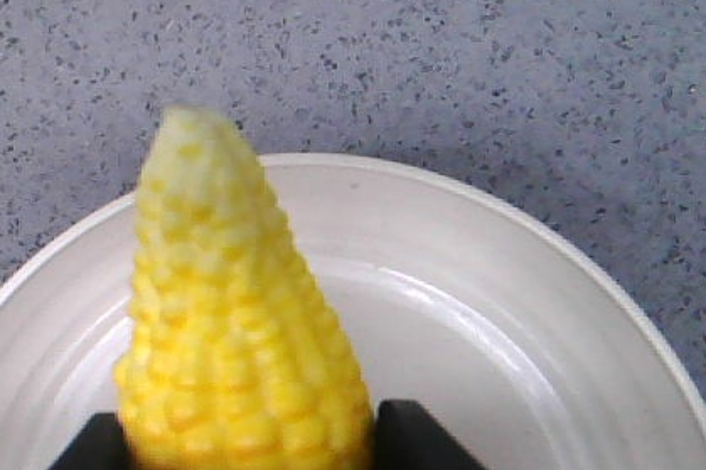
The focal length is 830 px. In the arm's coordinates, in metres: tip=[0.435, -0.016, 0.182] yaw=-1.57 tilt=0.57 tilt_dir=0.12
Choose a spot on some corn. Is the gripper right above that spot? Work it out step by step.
Corn: pixel (245, 406)
Going straight down, the gripper lands at: (251, 461)
Offset right in the image ≈ 0.000 m
Offset up in the image ≈ 0.007 m
Image right, in the arm's axes = (cos(yaw), sin(yaw)) = (cos(-1.57), sin(-1.57)) = (0.001, -1.000)
Image up, in the arm's axes = (-sin(yaw), cos(yaw)) = (1.000, 0.001)
Move = offset right * image right + offset up * image up = 0.000 * (0.001, -1.000) + 0.007 * (1.000, 0.001) = (0.007, 0.000) m
New position = tip + move = (0.435, -0.016) + (0.007, 0.000) = (0.442, -0.016) m
Distance to move = sqrt(0.007^2 + 0.000^2) = 0.007 m
Lined up (within 0.02 m)? 0.007 < 0.02, so yes
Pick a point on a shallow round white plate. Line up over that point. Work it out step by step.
Shallow round white plate: pixel (477, 317)
Going straight down, the gripper lands at: (251, 461)
Offset right in the image ≈ 0.054 m
Offset up in the image ≈ 0.032 m
Image right, in the arm's axes = (cos(yaw), sin(yaw)) = (cos(-1.57), sin(-1.57)) = (0.001, -1.000)
Image up, in the arm's axes = (-sin(yaw), cos(yaw)) = (1.000, 0.001)
Move = offset right * image right + offset up * image up = 0.054 * (0.001, -1.000) + 0.032 * (1.000, 0.001) = (0.032, -0.054) m
New position = tip + move = (0.435, -0.016) + (0.032, -0.054) = (0.467, -0.070) m
Distance to move = sqrt(0.032^2 + (-0.054)^2) = 0.063 m
Lined up before the move (within 0.02 m)? 0.063 >= 0.02, so no
